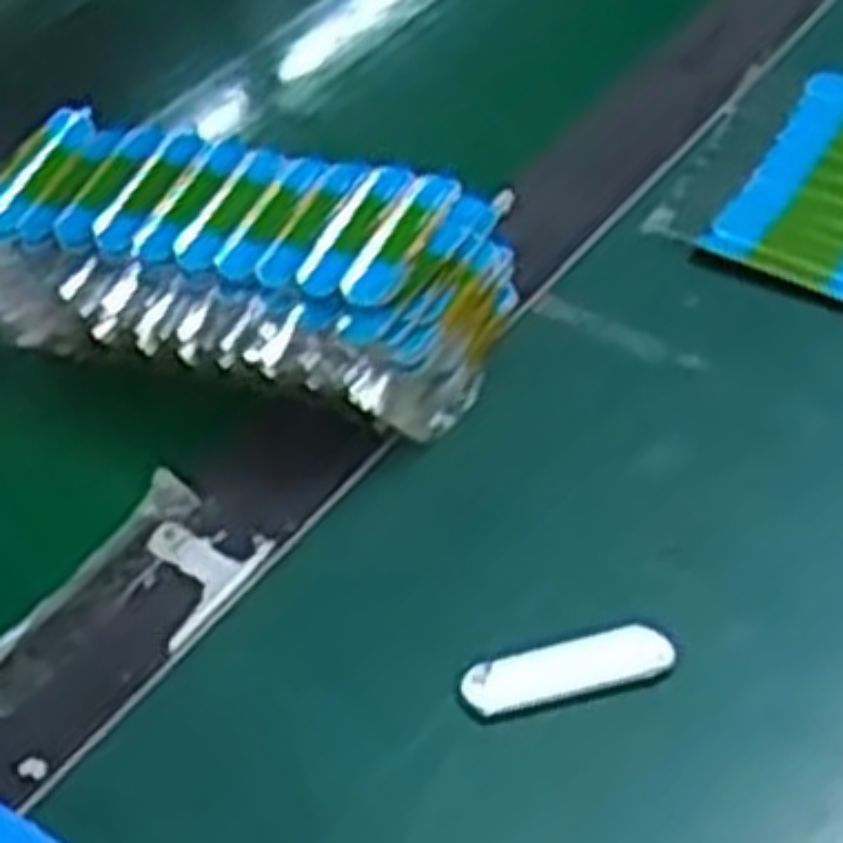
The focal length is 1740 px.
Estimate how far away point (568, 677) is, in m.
0.47
